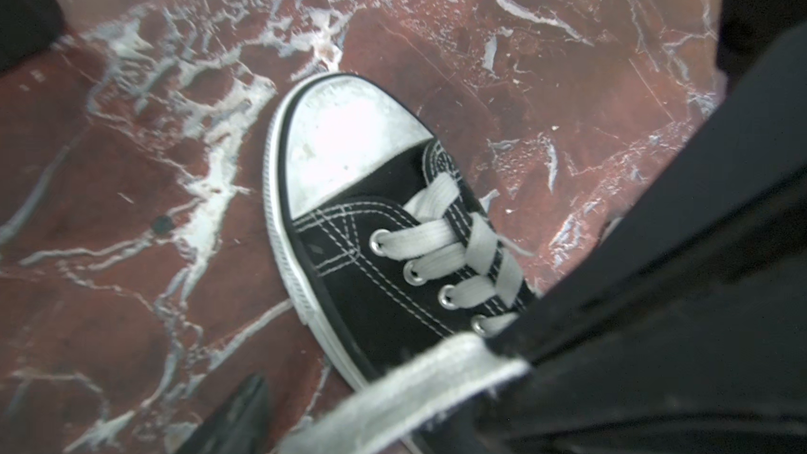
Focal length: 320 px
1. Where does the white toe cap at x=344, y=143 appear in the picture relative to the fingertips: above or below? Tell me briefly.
In the picture, the white toe cap at x=344, y=143 is above the fingertips.
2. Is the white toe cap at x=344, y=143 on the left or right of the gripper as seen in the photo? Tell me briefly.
Confirmed: left.
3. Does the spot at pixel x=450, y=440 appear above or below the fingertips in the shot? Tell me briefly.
The spot at pixel x=450, y=440 appears below the fingertips in the shot.
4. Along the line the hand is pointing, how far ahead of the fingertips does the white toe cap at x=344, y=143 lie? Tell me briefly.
The white toe cap at x=344, y=143: 62 millimeters.
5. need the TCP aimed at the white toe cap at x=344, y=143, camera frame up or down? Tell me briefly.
Nudge it up.
